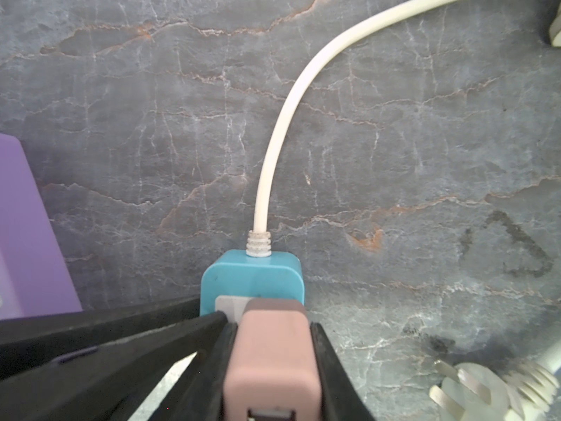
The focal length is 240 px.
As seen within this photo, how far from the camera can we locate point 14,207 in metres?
0.126

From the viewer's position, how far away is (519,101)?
137 millimetres

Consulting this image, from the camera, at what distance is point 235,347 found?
73 mm

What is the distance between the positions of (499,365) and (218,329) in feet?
0.507

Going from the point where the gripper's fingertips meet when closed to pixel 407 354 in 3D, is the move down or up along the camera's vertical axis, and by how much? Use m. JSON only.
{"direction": "down", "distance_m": 0.029}

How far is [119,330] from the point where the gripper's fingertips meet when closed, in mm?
61

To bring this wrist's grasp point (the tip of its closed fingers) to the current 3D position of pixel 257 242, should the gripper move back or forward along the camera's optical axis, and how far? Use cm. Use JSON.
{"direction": "forward", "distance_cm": 2.8}

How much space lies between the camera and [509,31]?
136mm

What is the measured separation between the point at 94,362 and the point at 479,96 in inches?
8.25

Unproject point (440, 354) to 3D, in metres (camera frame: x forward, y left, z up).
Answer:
(0.140, -0.089, -0.075)

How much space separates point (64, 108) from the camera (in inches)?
5.60

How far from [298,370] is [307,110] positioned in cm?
12.2

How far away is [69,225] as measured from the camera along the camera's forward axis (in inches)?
5.63

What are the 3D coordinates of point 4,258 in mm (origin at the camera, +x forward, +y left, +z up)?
(113, 139, -23)

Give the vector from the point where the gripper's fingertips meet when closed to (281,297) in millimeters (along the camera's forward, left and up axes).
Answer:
(13, -6, 11)

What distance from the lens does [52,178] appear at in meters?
0.143

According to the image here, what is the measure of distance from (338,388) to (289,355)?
14 millimetres

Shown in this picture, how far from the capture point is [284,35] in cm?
13.9

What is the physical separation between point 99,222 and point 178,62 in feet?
0.345

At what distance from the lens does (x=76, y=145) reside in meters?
0.142

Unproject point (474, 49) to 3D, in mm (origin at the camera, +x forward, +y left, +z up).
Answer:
(137, -110, 86)

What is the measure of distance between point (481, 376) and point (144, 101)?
0.229 metres
